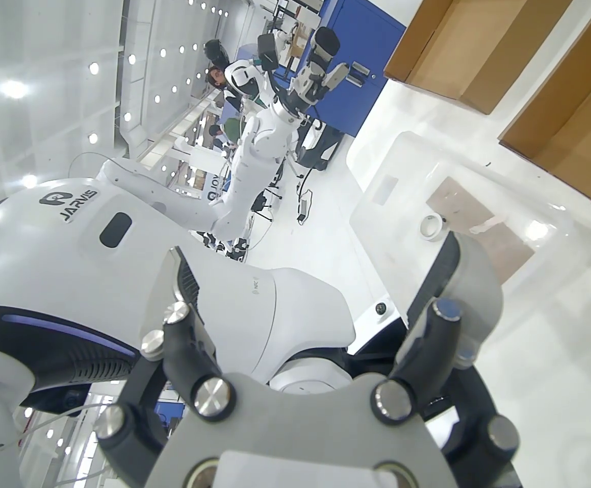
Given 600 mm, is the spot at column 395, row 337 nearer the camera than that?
no
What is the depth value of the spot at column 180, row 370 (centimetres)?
6.8 cm
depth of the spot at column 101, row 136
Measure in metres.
4.474 m
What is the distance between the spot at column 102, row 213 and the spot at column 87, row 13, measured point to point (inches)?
215.5 in
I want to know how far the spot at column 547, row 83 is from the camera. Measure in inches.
9.1 in
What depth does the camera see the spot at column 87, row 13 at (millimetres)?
3243 mm
